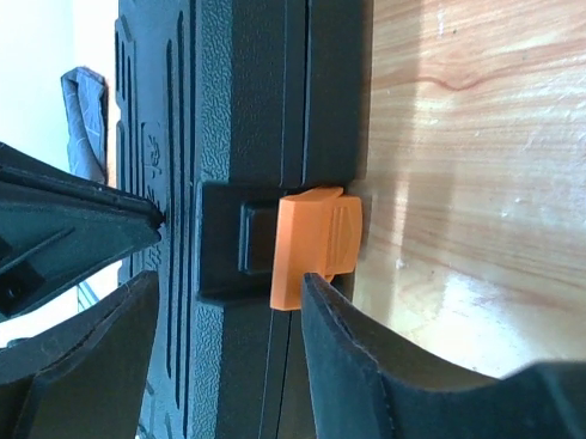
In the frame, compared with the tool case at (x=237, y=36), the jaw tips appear lower.
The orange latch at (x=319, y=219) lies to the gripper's right.
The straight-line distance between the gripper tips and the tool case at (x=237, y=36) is 3.1 inches.
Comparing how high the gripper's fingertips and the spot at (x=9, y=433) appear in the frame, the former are higher.
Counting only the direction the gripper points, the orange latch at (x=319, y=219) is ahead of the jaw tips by 0.9 inches.
